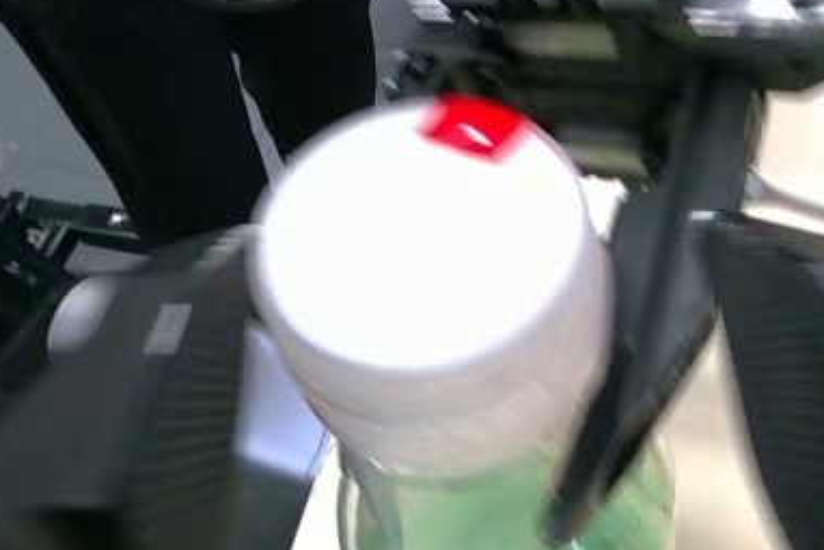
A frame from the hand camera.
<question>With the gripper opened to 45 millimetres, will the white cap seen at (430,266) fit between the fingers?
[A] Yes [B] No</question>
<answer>[A]</answer>
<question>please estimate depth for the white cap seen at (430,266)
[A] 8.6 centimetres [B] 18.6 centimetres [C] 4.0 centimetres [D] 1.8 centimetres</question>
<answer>[A]</answer>
